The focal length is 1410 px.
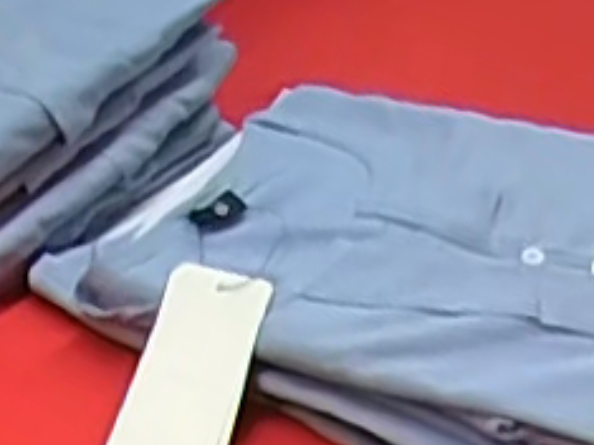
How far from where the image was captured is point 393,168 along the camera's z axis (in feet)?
2.336

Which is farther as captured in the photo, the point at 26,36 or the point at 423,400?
the point at 26,36

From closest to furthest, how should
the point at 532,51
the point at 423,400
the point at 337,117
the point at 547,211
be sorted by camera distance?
the point at 423,400, the point at 547,211, the point at 337,117, the point at 532,51

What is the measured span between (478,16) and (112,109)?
1.886 feet

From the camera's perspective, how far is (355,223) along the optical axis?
671mm

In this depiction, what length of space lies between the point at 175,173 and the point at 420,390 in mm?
241

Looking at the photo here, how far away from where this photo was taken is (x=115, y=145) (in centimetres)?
70.6

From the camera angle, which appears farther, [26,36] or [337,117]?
[337,117]

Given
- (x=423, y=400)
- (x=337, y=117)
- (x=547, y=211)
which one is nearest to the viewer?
(x=423, y=400)

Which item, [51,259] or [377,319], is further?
[51,259]

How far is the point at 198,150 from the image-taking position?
30.88 inches

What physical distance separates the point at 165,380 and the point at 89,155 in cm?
14.3

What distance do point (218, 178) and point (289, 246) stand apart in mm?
67

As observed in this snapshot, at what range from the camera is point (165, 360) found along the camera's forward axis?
61.4cm

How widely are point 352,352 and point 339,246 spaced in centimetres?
7.5

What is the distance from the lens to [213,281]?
0.632m

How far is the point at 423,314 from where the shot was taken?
0.618 meters

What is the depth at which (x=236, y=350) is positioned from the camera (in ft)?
2.006

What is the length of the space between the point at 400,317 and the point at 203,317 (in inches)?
3.40

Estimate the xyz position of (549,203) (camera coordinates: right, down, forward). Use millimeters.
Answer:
(118, -9, 665)

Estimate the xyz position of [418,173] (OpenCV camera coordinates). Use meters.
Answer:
(0.060, -0.025, 0.704)

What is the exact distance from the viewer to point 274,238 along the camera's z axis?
2.176 ft

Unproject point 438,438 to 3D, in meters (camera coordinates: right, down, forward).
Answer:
(0.059, 0.090, 0.597)
